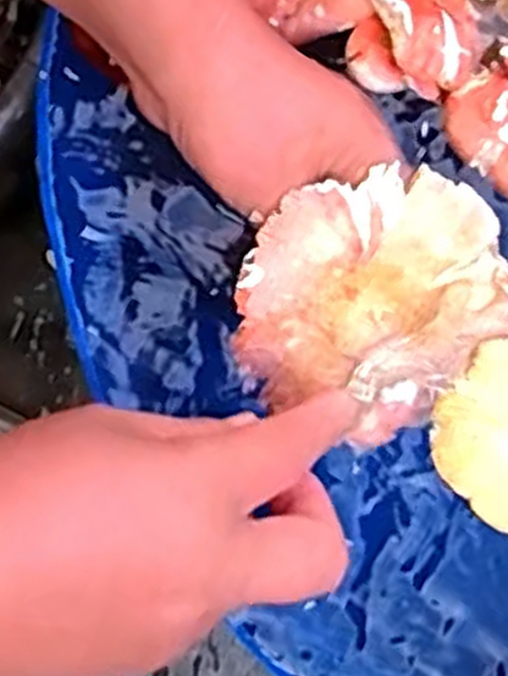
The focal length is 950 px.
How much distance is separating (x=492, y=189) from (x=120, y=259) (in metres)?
0.151

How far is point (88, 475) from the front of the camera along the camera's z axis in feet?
0.917

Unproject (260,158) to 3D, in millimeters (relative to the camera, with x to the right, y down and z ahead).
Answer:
(3, -67, 349)

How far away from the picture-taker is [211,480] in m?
0.289

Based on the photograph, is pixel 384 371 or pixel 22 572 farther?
pixel 384 371

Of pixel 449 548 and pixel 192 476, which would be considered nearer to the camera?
pixel 192 476

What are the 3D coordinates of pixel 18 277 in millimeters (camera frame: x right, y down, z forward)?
(-142, -37, 579)

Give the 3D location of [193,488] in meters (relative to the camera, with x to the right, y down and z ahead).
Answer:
(-0.018, 0.044, 0.283)

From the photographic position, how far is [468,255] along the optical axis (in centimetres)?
37.0

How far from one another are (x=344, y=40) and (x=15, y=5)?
0.276 m

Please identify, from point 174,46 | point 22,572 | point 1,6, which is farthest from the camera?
point 1,6

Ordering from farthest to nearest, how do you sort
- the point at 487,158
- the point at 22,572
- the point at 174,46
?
the point at 487,158
the point at 174,46
the point at 22,572

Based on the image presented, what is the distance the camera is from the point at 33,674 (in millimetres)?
295

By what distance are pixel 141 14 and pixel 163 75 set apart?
0.95 inches

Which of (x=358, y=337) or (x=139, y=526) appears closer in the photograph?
(x=139, y=526)

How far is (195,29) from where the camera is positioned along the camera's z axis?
0.326m

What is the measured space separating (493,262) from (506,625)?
136 mm

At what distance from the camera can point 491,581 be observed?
1.166 feet

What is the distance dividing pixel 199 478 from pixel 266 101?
0.462 feet

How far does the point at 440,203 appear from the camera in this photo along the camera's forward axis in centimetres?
36.8

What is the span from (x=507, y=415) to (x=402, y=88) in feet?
0.453

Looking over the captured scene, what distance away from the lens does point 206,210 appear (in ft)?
1.233

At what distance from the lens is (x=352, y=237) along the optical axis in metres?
0.363
